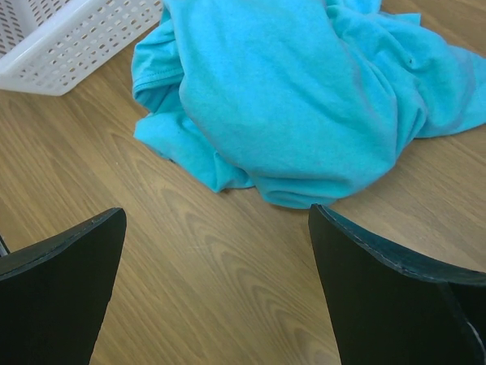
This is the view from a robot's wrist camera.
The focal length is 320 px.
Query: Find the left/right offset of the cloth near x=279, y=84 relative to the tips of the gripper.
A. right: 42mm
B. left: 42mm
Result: A
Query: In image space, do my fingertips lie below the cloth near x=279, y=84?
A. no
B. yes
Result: B
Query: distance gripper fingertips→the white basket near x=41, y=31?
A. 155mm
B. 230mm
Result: B
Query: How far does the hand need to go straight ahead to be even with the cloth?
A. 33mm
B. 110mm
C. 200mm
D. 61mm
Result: B
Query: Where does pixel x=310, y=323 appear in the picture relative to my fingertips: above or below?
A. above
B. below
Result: B
